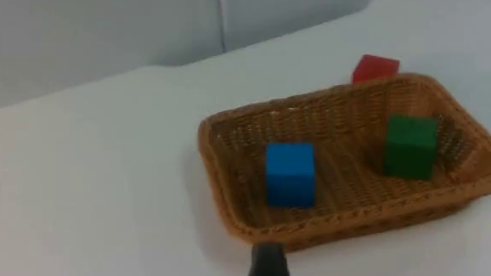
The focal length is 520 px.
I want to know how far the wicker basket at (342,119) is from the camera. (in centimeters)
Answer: About 63.5 cm.
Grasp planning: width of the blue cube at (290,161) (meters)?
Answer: About 0.049 m.
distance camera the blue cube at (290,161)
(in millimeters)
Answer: About 542 mm.
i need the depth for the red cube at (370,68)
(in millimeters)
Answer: About 680 mm.
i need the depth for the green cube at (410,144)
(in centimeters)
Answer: About 54.6 cm.
